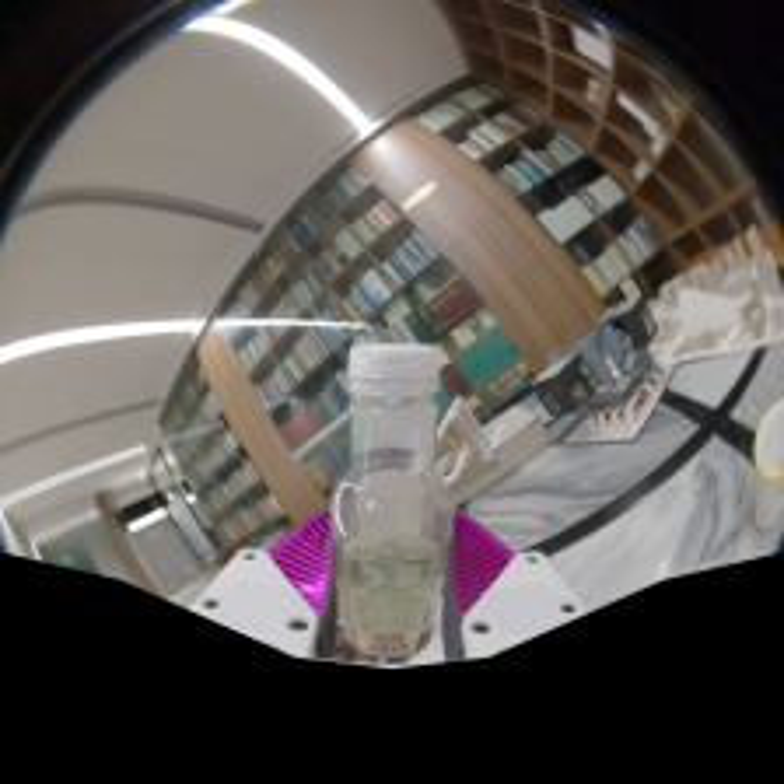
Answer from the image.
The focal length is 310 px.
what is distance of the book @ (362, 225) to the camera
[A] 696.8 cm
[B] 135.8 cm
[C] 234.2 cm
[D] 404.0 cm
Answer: C
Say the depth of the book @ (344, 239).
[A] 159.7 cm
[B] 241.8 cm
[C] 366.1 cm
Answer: B
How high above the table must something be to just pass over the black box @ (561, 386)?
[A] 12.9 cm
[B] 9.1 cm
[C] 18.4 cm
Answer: C
